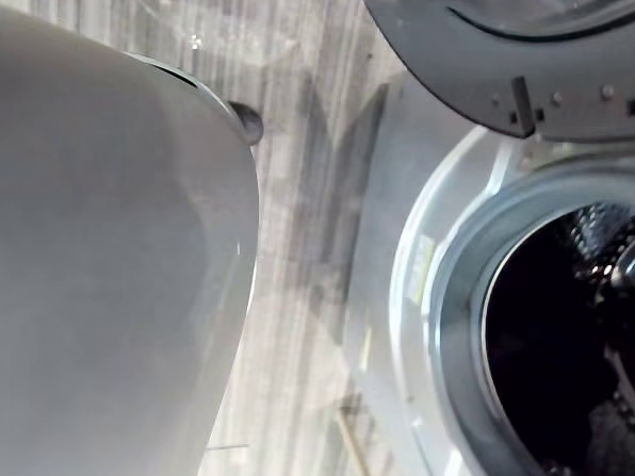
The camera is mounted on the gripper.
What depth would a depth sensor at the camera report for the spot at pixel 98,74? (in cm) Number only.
12.2

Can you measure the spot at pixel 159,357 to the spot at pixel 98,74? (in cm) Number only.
11.3

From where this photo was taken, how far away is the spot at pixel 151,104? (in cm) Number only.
14.0

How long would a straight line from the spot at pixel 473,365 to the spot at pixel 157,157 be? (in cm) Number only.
40.6

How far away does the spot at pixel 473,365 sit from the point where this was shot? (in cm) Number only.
38.6

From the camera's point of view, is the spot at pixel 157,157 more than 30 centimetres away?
Nope

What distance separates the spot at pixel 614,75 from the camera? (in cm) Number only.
11.9

